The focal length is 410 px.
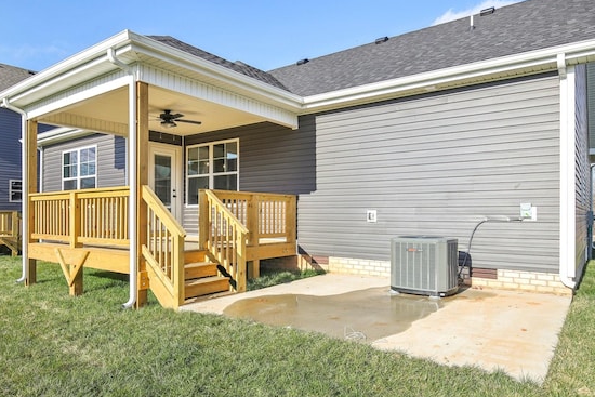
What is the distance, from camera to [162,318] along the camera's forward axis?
411 centimetres

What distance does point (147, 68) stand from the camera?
486 centimetres

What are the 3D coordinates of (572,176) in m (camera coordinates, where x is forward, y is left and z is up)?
(5.13, -3.39, 0.27)

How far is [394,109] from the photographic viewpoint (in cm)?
659

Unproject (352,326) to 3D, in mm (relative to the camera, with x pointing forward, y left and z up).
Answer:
(3853, -517, -1212)

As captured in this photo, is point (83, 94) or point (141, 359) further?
point (83, 94)

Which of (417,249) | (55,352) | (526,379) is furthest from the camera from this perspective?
(417,249)

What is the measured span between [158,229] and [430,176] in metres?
4.01

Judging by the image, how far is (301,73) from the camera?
9.20 metres

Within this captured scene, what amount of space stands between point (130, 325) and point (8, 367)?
116 cm

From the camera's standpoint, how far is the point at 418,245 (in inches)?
209

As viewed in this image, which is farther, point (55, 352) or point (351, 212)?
point (351, 212)

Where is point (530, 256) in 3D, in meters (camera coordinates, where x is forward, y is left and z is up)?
(5.45, -3.07, -0.77)

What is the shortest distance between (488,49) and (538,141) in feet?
5.64

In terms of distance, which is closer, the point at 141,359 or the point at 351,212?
the point at 141,359

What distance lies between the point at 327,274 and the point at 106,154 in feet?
20.4

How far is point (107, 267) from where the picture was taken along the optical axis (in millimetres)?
5211

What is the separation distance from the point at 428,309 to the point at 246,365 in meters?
2.49

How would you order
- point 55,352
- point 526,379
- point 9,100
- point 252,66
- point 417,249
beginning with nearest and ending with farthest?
point 526,379, point 55,352, point 417,249, point 9,100, point 252,66

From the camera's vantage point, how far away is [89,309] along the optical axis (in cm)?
452

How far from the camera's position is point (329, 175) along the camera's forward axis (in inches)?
286

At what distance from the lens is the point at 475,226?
5.84 metres

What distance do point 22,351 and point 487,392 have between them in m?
3.41
